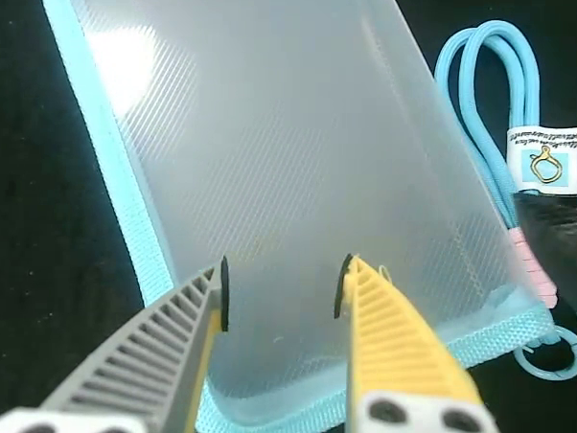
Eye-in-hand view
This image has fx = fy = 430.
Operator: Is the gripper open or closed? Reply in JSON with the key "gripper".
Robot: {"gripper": "open"}
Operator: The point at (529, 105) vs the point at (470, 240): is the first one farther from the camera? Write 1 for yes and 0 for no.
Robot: 1
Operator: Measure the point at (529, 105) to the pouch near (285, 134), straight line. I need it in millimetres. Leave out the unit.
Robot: 112
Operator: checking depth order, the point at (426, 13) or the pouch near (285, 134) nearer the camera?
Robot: pouch near (285, 134)
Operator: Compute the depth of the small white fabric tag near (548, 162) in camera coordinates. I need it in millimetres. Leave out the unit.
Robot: 194
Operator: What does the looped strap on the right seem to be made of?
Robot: It seems to be made of woven cord.
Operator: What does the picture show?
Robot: A gripper with one grey and one yellow finger is over a translucent pouch with light blue edging, which lies on a dark surface beside a blue cord loop with a white tag.
